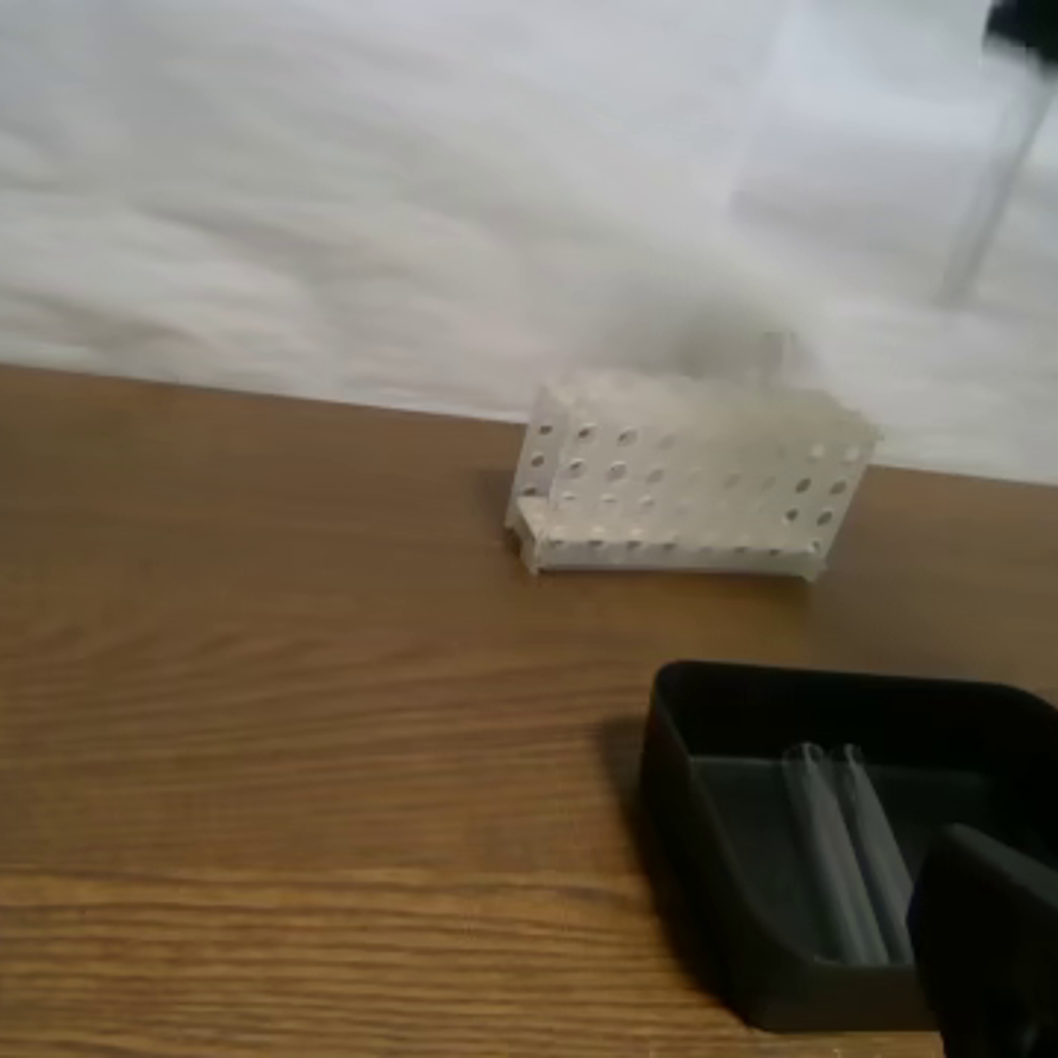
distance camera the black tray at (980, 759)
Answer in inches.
16.0 inches
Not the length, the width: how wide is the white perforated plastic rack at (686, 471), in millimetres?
102 millimetres
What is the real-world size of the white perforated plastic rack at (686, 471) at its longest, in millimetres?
183 millimetres
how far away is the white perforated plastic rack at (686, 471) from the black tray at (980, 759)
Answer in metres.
0.187 metres
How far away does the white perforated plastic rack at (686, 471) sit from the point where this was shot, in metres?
0.492 metres
